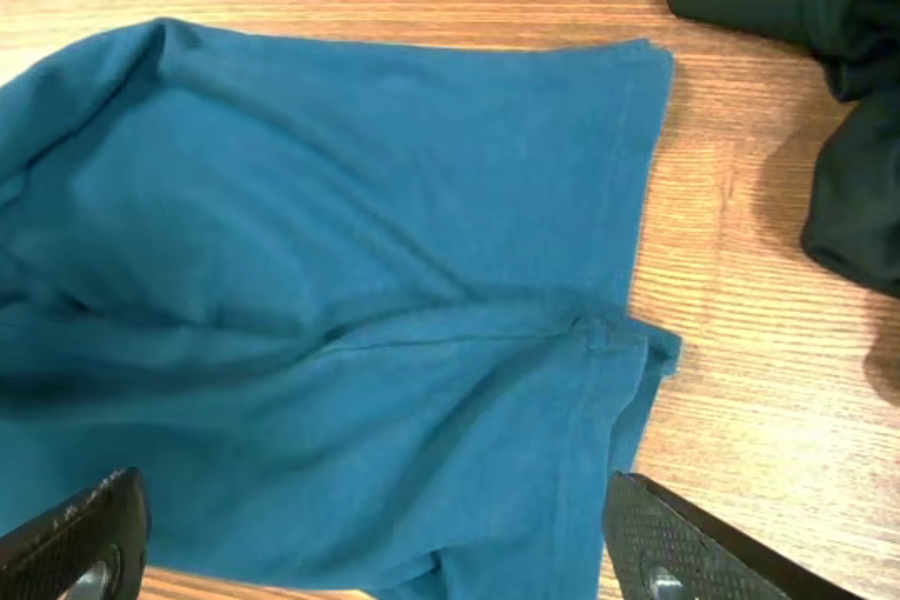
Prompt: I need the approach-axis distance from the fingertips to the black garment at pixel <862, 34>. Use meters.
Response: 0.193

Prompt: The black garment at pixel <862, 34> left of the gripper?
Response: nope

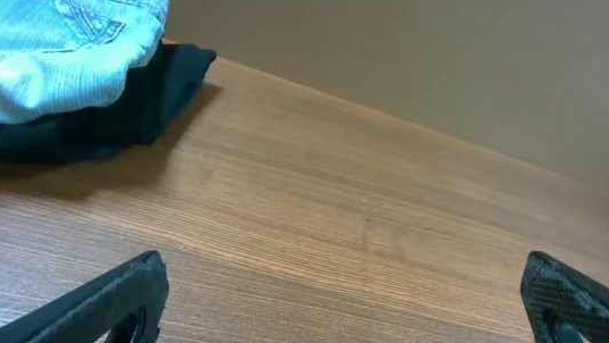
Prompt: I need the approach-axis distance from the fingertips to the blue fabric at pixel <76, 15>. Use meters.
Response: 0.295

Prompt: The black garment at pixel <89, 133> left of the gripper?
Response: yep

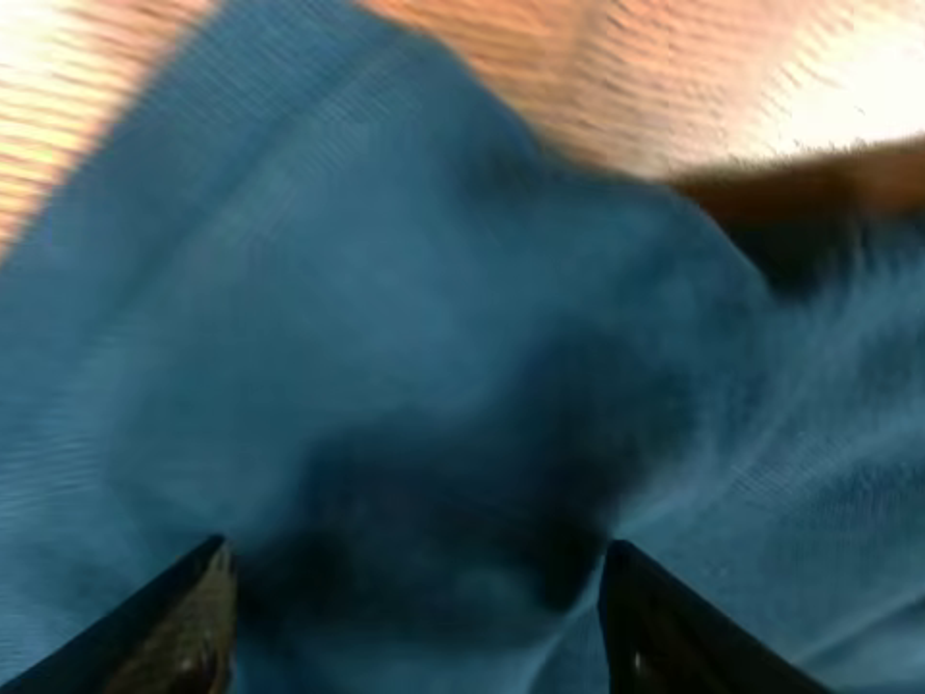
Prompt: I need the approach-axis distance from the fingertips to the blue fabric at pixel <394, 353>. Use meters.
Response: 0.030

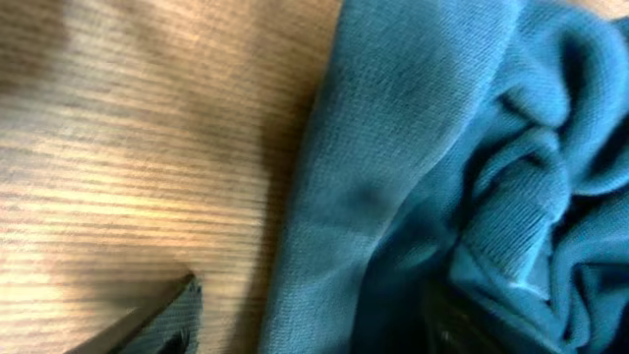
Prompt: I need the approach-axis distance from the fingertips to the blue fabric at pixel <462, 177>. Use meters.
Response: 0.024

